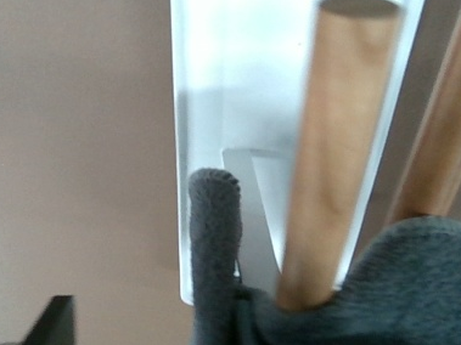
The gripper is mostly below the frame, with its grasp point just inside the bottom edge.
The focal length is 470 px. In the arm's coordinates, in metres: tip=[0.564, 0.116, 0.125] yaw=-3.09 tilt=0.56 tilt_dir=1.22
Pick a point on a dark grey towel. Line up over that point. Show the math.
Dark grey towel: pixel (415, 316)
Where the gripper would land: (216, 145)
Gap right in the image ≈ 0.075 m
Gap up in the image ≈ 0.041 m, ignoring height (the point only appears below the landing spot because of the viewpoint)
Image right, in the arm's axes = (cos(yaw), sin(yaw)) = (cos(-3.09), sin(-3.09)) = (-0.999, -0.052)
Image up, in the arm's axes = (-sin(yaw), cos(yaw)) = (0.052, -0.999)
Move = gap right × image right + gap up × image up = 0.075 × (-0.999, -0.052) + 0.041 × (0.052, -0.999) = (-0.073, -0.045) m
New position = tip + move = (0.564, 0.116) + (-0.073, -0.045) = (0.491, 0.071) m
Length of the move = √((-0.073)² + (-0.045)²) = 0.086 m
Already lined up (within 0.02 m)? 0.086 ≥ 0.02, so no
